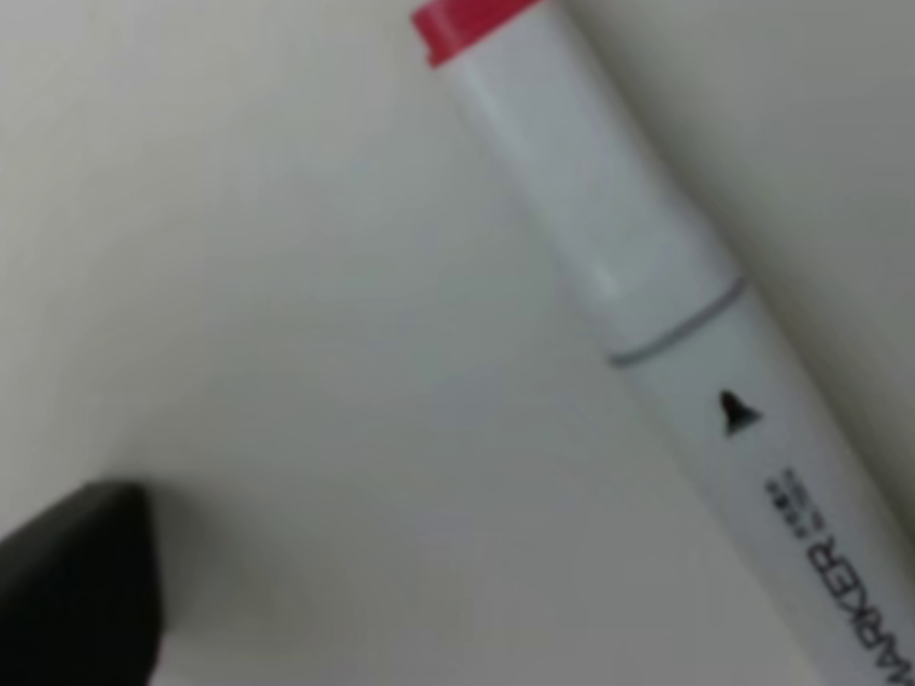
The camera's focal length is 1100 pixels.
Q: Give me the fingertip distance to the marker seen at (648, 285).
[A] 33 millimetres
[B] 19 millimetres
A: [A]
